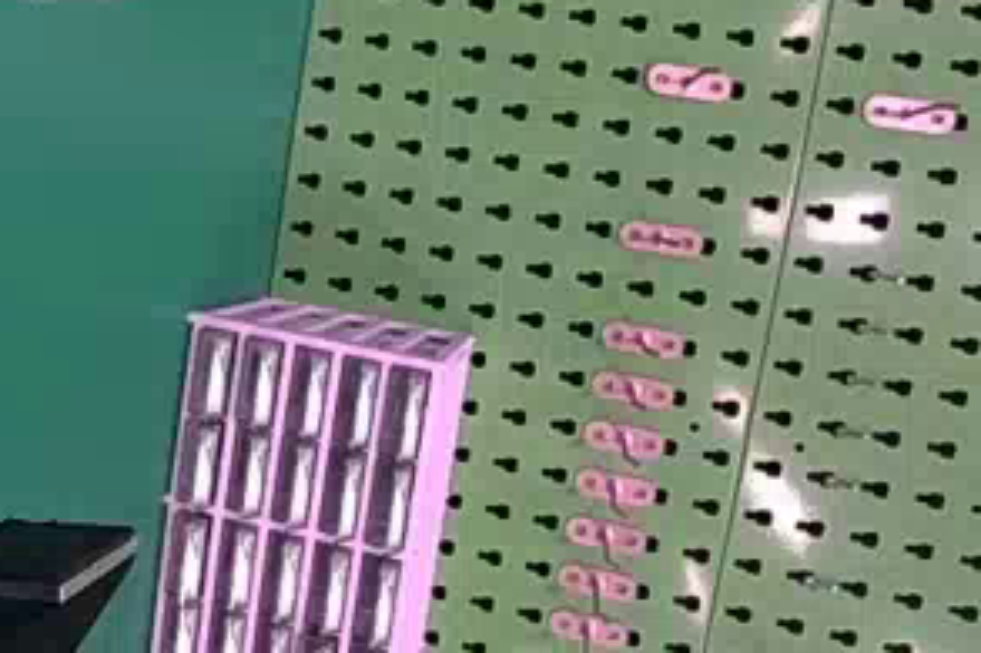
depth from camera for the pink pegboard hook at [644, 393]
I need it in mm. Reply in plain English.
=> The pink pegboard hook at [644, 393] is at a depth of 705 millimetres.
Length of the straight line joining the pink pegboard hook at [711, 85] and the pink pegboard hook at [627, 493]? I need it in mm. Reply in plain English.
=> The pink pegboard hook at [627, 493] lies at a distance from the pink pegboard hook at [711, 85] of about 403 millimetres.
